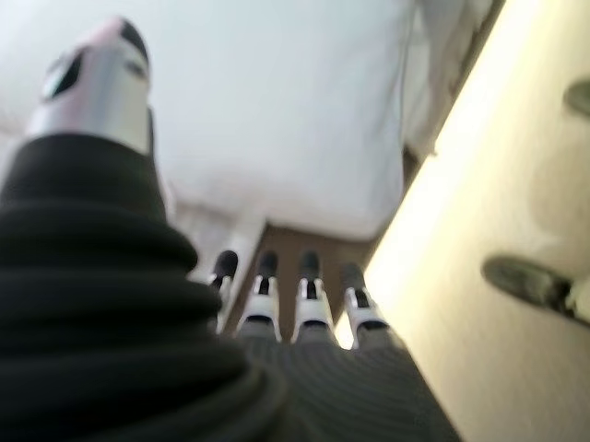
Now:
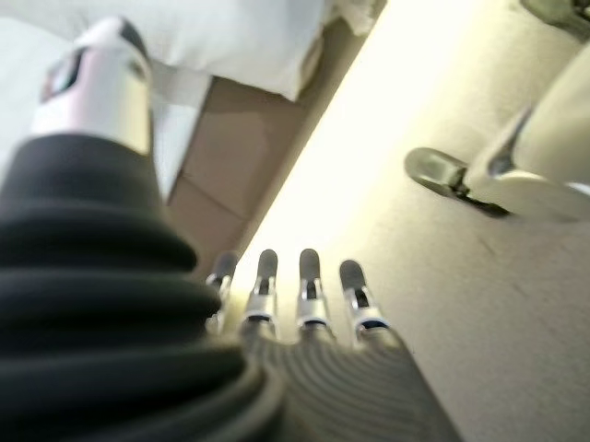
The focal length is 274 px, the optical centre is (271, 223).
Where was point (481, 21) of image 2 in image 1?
[547, 137]
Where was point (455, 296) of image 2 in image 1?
out of view
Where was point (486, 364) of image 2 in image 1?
out of view
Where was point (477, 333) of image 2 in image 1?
out of view
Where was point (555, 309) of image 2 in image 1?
out of view
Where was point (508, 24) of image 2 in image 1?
[578, 139]
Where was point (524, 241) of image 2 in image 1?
out of view
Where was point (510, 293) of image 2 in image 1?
out of view
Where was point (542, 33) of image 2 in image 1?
out of view
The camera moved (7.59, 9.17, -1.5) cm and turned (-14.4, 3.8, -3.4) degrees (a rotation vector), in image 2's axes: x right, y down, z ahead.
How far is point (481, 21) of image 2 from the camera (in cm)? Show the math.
Match in image 1: (547, 137)
Lens distortion: small
With the camera's turn undone = (547, 137) rotated by (14.4, -3.8, 3.4) degrees = (546, 80)
Disparity in x = 546 - 481 = 65 px
Pixels from centre = 546 - 271 = 275 px
Depth = (focal length × move right - pixels from centre × move ahead) / disparity = (274 × 7.59 - 275 × (-1.5)) / 65 = (2079.66 - (-412.5)) / 65 = 2492.16 / 65 = 38.3 cm
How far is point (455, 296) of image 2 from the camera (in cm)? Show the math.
Match in image 1: out of view, so can't triangulate
Depth ≈ 42.0 cm
